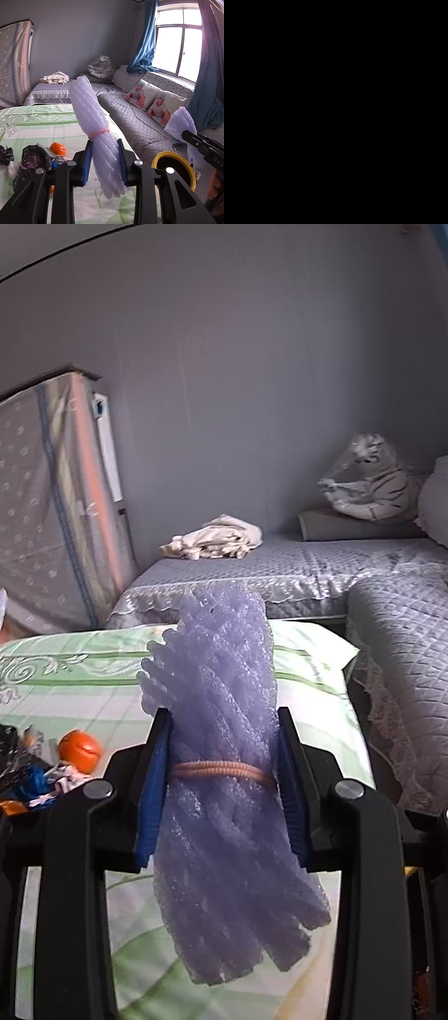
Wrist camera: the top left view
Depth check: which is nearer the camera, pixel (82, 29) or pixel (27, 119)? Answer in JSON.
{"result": "pixel (27, 119)"}
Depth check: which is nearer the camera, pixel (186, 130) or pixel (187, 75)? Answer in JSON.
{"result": "pixel (186, 130)"}
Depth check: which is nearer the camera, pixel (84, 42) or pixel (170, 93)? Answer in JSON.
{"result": "pixel (170, 93)"}
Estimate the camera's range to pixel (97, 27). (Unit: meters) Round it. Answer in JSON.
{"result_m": 1.8}
